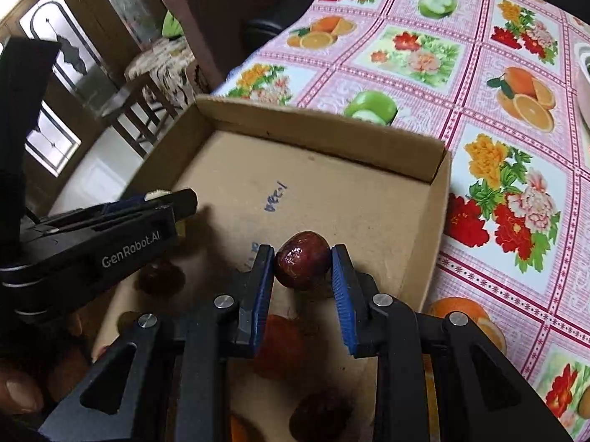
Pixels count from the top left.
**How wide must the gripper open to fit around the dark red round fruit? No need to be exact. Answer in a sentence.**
A gripper closing on the dark red round fruit needs an opening of about 3 cm.

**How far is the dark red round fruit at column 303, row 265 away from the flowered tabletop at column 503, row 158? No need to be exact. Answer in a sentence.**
The 3D distance between the dark red round fruit and the flowered tabletop comes to 16 cm.

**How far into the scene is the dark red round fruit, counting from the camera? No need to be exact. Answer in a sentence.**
The dark red round fruit is at a depth of 11 cm.

